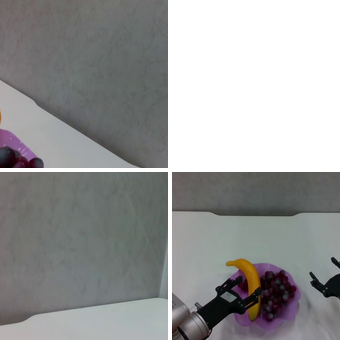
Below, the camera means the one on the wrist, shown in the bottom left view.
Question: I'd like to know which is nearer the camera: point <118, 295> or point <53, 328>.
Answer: point <53, 328>

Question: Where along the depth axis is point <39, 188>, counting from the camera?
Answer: 657 millimeters

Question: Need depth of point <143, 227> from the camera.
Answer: 864 millimeters

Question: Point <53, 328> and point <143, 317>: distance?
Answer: 218 millimeters

